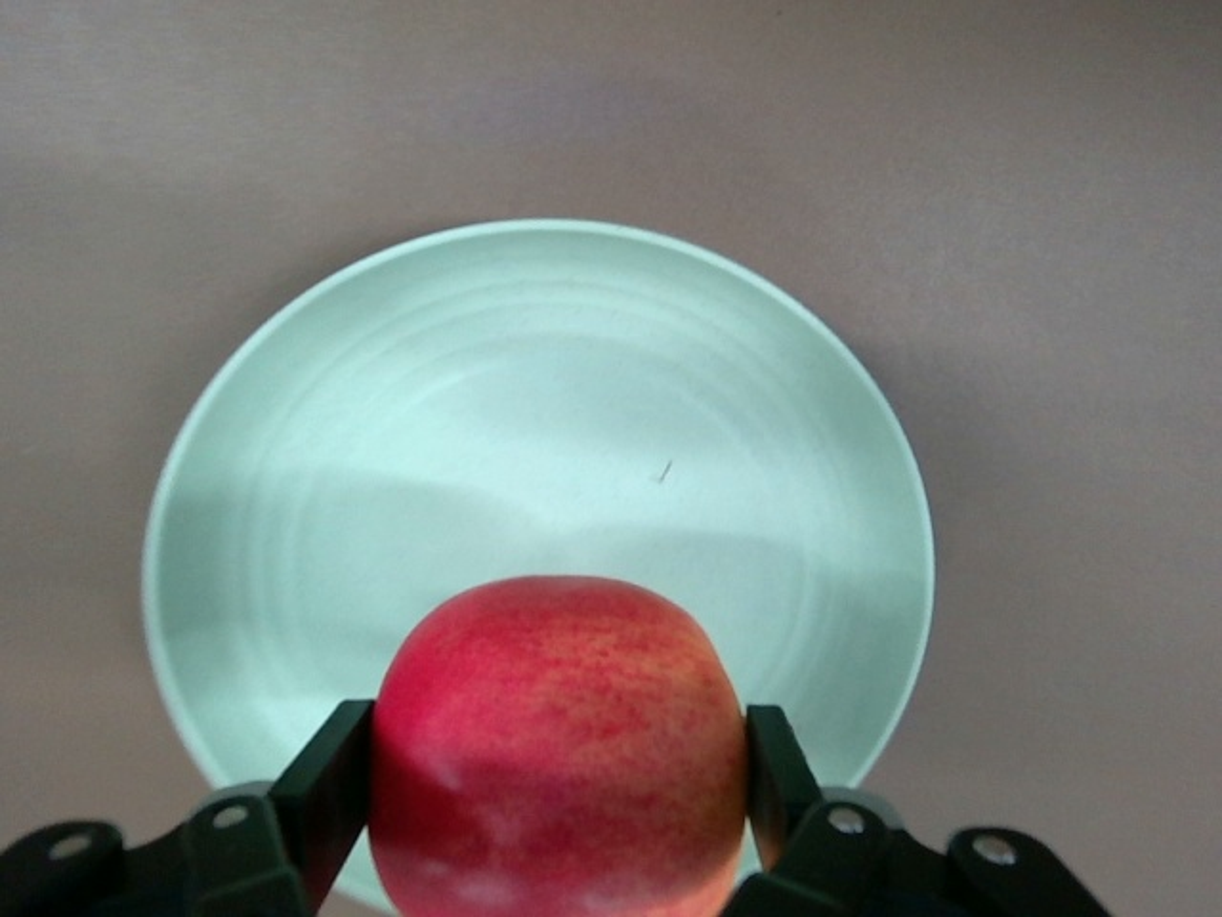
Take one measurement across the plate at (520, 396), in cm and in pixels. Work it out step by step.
Real size ≈ 21.2 cm
Edges: (153, 504), (924, 501)
Size in the image = √((924 − 153)² + (504 − 501)²) = 771 px
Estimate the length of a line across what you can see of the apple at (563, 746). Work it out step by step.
Real size ≈ 6.7 cm
Edges: (373, 746), (745, 746)
Size in the image = 745 − 373 = 372 px
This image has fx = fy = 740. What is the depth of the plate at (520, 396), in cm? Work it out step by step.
Depth = focal length × real size ÷ size in the image = 740 × 21.2 ÷ 771 = 20.3 cm
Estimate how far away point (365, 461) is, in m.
0.218
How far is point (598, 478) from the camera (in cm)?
22.7
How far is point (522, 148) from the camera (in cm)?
20.3
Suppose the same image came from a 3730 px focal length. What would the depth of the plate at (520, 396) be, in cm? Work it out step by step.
Depth = focal length × real size ÷ size in the image = 3730 × 21.2 ÷ 771 = 102.6 cm
